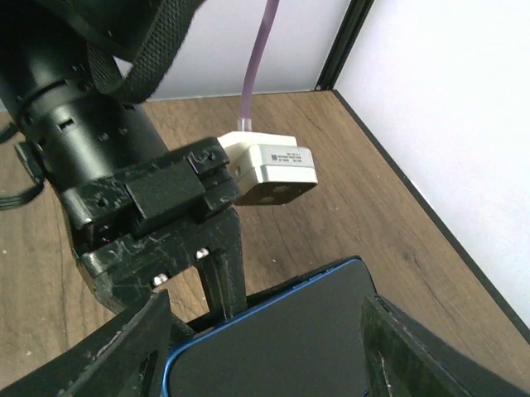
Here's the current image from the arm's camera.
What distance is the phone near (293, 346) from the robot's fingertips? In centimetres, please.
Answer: 7.3cm
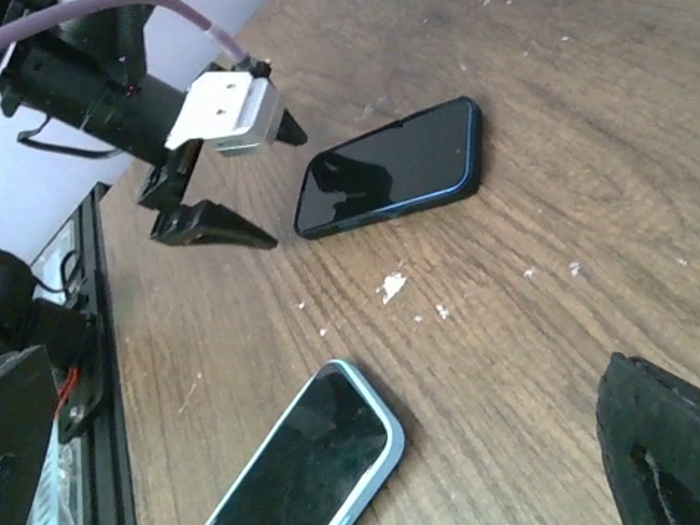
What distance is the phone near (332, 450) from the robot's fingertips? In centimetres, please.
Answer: 23.7cm
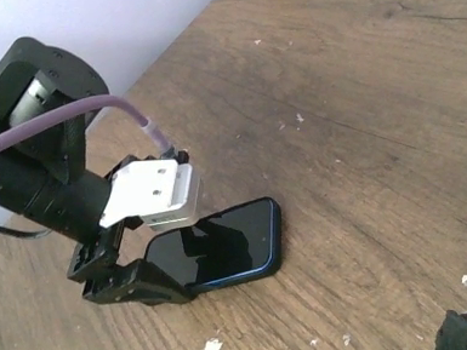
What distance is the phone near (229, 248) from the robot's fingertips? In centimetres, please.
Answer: 31.5cm
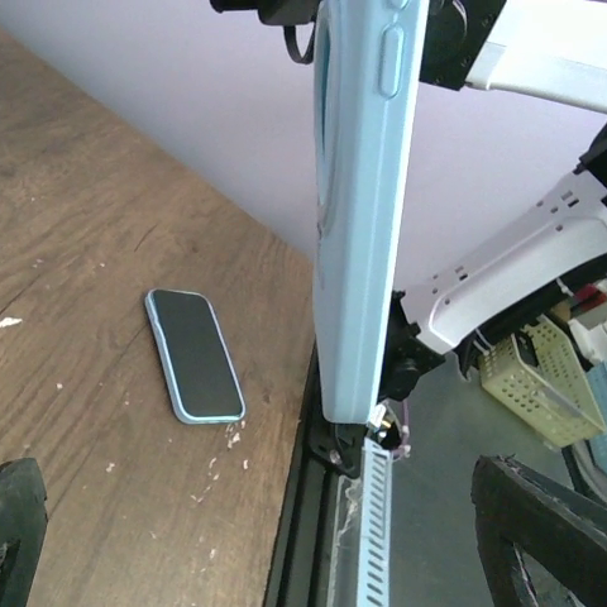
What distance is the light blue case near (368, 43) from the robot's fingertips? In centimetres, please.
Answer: 8.4cm
